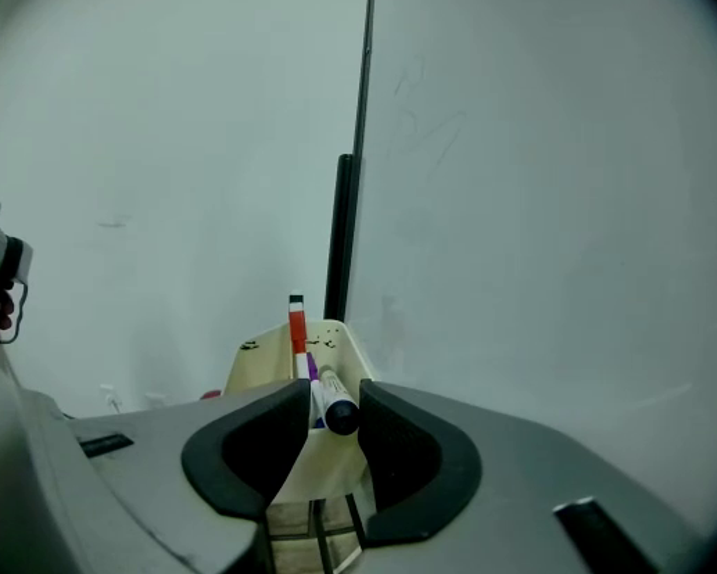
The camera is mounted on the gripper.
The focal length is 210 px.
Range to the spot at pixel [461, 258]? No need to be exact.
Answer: 7 centimetres
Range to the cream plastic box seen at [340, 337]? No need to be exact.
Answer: 19 centimetres
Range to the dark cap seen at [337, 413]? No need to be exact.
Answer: 10 centimetres
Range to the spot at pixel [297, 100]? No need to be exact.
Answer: 45 centimetres
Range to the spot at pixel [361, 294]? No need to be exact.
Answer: 16 centimetres
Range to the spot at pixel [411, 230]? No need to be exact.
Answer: 10 centimetres
